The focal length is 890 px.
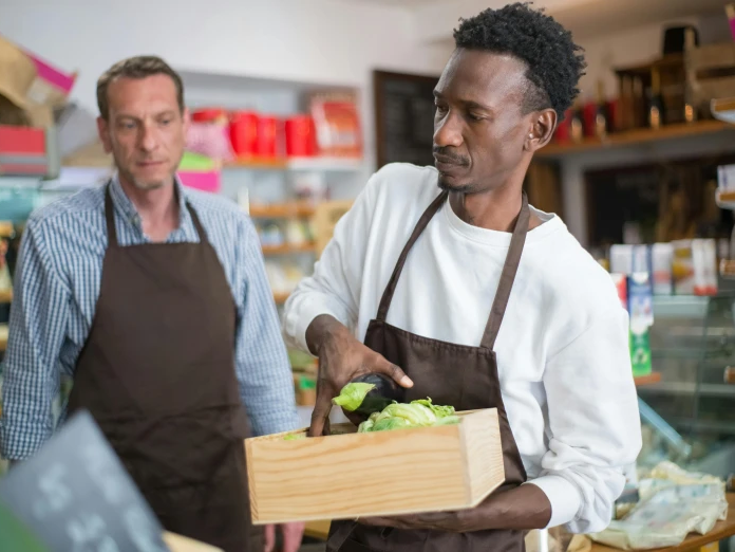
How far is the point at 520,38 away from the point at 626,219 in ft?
24.2

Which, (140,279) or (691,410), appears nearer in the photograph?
(140,279)

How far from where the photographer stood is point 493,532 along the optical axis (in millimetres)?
1597

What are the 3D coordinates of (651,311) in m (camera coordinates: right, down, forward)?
(1.03, 0.13, 3.22)

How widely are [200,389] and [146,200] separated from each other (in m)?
0.54

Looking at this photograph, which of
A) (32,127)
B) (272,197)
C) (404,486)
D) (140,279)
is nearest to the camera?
(404,486)

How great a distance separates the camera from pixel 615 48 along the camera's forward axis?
8709mm

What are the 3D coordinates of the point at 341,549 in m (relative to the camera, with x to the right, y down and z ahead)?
(-0.05, 0.52, 1.71)

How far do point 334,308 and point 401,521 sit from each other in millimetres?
595

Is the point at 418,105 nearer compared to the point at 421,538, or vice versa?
the point at 421,538

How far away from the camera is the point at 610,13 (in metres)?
7.79

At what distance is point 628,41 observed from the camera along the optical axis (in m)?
8.59

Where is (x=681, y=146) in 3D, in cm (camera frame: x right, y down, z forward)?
(289, -119, 816)

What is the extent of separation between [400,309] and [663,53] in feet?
22.3

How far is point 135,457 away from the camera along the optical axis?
229 centimetres

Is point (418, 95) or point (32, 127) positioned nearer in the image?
point (32, 127)

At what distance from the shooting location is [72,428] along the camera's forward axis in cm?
84

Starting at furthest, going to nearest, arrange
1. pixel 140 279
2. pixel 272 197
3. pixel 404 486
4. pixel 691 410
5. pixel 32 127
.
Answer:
pixel 272 197 > pixel 32 127 > pixel 691 410 > pixel 140 279 > pixel 404 486

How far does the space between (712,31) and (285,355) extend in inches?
266

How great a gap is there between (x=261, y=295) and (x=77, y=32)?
4626mm

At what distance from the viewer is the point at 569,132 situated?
8544mm

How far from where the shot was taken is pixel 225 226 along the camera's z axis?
8.45 feet

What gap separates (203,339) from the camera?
2.41 meters
